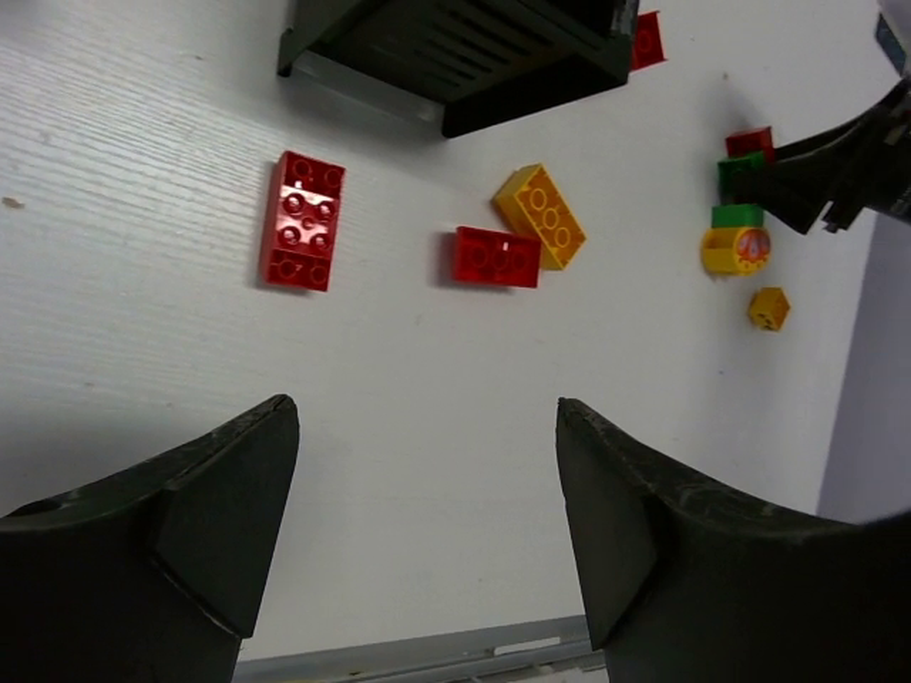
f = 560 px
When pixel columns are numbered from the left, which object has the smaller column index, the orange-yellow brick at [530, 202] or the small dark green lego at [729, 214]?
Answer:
The orange-yellow brick.
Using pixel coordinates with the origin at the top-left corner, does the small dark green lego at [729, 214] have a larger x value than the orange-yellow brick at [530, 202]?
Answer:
Yes.
